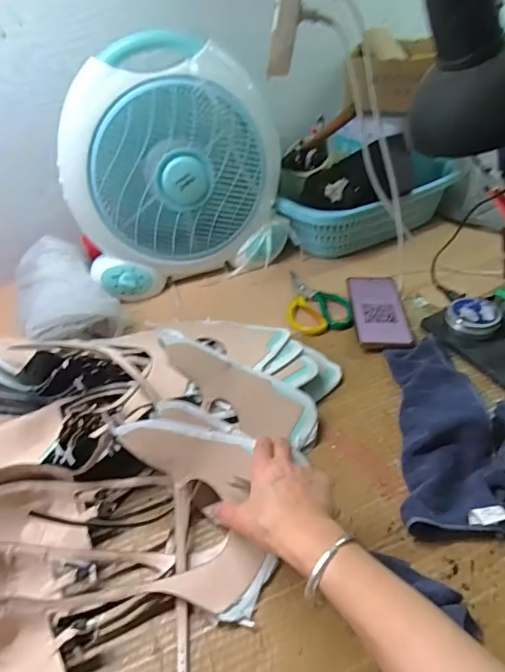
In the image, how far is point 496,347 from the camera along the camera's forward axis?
25.70 inches

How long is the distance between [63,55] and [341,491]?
763 mm

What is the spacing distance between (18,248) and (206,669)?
81.1 centimetres

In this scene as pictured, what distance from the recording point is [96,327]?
71.3cm

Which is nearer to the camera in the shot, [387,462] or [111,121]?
[387,462]

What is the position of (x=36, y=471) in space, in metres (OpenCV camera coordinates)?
(-0.224, 0.140, 0.502)

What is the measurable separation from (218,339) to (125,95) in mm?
366

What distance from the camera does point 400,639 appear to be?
298 millimetres

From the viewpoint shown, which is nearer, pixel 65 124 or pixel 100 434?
pixel 100 434

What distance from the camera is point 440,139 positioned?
52.6 centimetres

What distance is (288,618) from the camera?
426 mm

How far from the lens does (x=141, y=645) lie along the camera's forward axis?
418 mm

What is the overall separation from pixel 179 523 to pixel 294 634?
5.61 inches

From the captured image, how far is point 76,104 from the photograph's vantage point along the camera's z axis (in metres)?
0.672

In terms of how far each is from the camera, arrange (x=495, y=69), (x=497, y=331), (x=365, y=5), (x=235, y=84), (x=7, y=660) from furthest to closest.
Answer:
(x=365, y=5)
(x=235, y=84)
(x=497, y=331)
(x=495, y=69)
(x=7, y=660)

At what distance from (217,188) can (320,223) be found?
190mm

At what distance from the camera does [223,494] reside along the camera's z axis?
0.494 metres

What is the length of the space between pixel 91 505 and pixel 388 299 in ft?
1.642

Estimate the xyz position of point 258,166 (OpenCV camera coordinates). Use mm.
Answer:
(10, -277, 793)

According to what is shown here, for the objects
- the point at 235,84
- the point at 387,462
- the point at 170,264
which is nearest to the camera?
the point at 387,462

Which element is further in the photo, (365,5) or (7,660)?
(365,5)

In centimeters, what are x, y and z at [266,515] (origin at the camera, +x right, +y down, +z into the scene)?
(1.1, 15.1, 40.9)

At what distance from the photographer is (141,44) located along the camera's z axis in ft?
2.357
